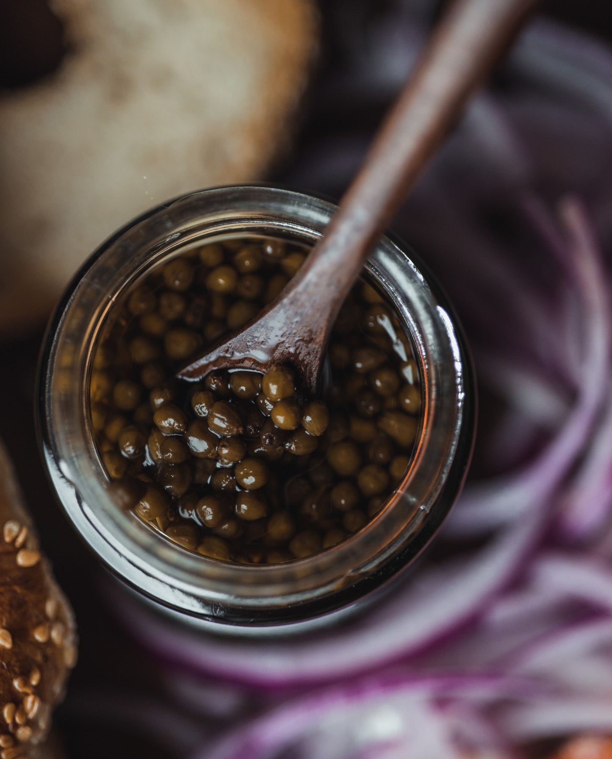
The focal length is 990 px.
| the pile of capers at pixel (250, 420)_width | 5.0 centimetres |
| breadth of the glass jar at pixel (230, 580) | 6.5 centimetres |
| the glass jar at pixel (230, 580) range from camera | 13.8 centimetres |
